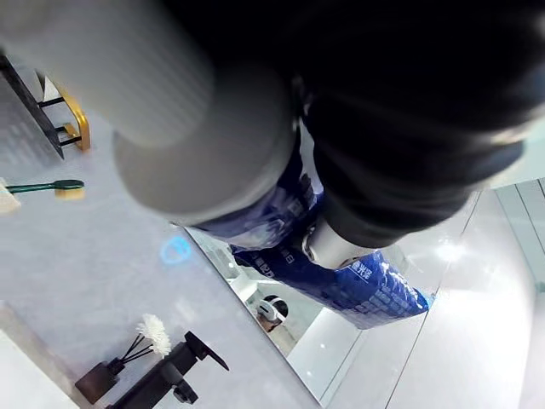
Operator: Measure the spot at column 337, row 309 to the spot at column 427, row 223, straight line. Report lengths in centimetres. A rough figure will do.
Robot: about 8 cm
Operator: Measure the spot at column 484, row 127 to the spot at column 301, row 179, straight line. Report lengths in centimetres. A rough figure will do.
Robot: about 5 cm
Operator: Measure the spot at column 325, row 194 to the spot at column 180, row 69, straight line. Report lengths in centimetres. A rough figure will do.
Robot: about 5 cm
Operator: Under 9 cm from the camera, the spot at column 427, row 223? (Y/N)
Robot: Y
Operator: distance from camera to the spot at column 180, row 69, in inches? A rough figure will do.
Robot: about 2 in
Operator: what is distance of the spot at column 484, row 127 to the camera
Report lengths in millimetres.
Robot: about 42 mm
